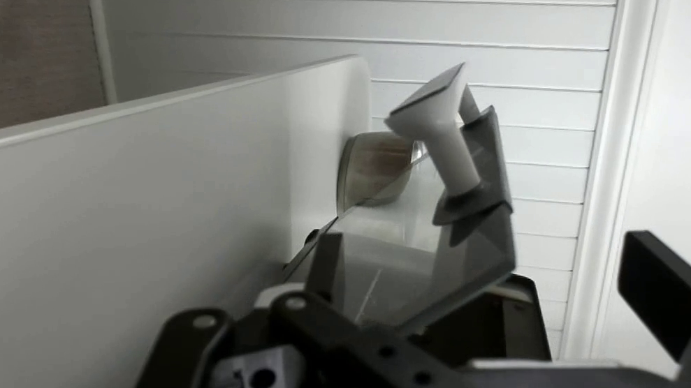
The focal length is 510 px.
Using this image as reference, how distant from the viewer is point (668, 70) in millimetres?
961

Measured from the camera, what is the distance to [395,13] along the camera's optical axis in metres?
1.051

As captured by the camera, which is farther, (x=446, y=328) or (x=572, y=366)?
(x=446, y=328)

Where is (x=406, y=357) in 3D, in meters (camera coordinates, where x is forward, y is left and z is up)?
(0.089, -0.011, -0.029)

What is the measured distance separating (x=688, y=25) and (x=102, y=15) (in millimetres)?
1229

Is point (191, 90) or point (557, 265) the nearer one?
point (191, 90)

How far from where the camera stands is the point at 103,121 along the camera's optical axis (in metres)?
0.217

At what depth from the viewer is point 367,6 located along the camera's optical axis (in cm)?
105.9

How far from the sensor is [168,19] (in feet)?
3.819

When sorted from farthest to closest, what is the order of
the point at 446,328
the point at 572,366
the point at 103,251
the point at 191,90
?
the point at 446,328 > the point at 191,90 > the point at 103,251 > the point at 572,366

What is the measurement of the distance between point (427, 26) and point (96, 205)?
937 mm

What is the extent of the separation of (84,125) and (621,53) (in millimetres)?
1026

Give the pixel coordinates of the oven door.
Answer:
[446, 263]

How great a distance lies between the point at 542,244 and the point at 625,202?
201 mm

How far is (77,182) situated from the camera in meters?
0.208

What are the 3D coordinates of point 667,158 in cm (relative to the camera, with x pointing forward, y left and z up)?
(102.2, -67.3, 7.4)

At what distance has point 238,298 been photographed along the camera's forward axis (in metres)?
0.362

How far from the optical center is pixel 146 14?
1.172 m
